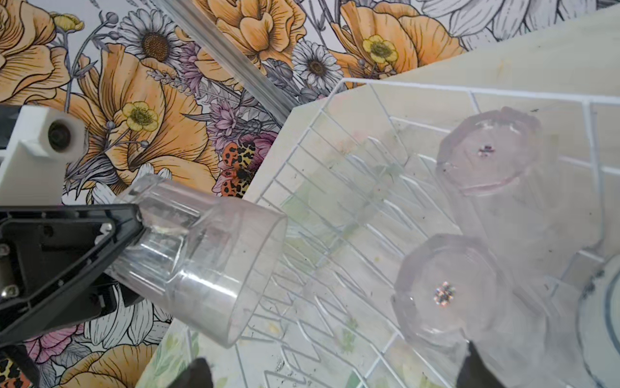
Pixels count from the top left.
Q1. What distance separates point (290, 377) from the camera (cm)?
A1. 37.7 cm

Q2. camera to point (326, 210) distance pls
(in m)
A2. 0.496 m

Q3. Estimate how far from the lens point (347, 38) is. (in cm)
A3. 57.5 cm

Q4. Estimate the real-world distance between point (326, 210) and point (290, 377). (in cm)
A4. 21.4 cm

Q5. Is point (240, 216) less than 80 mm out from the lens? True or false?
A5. false

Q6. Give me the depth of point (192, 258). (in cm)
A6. 18.8 cm

